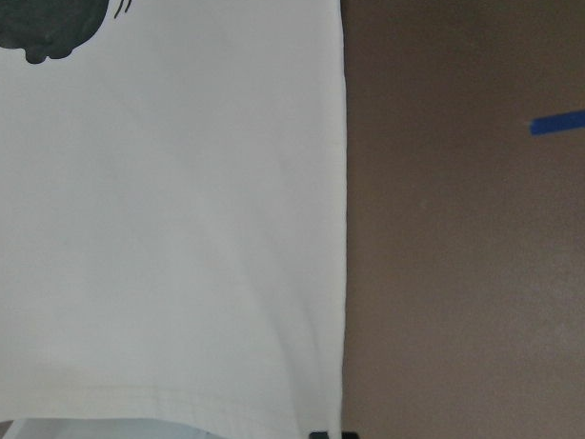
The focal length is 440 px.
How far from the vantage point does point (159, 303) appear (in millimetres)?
288

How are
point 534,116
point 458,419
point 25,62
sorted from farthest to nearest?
point 25,62, point 458,419, point 534,116

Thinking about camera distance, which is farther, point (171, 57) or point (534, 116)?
point (171, 57)

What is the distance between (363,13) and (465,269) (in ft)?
0.54

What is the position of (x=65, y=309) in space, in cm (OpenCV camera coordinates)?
(-15.3, 6.1, 29.8)

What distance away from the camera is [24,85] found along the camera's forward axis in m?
0.31

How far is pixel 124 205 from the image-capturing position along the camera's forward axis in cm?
29.7

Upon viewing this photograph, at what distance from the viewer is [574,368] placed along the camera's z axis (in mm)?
253

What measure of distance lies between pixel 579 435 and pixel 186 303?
0.25 metres

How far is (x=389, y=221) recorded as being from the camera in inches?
10.67

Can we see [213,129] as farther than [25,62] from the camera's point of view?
No

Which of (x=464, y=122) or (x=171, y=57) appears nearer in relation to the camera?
(x=464, y=122)

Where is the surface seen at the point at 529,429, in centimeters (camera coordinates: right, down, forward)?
(14.3, 12.7, 26.3)

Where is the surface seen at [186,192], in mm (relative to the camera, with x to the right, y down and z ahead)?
(-69, -17, 287)

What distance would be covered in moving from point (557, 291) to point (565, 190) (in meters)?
0.06

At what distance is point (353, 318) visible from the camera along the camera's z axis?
28.4 centimetres

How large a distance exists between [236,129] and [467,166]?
0.14 metres

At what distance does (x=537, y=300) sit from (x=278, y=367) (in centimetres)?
15.5

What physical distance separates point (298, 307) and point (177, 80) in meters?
0.17

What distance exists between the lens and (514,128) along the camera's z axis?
24.9 centimetres

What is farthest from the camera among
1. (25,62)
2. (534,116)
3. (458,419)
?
(25,62)

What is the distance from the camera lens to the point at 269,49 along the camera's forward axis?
0.899ft

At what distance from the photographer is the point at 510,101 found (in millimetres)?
248
